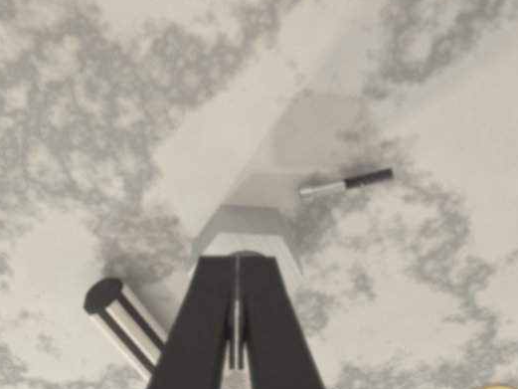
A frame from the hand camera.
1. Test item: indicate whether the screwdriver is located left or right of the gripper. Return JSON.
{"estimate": "left"}
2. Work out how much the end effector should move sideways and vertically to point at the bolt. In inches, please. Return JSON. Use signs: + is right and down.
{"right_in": 1.5, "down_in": -0.6}
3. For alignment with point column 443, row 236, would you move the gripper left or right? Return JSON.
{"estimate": "right"}
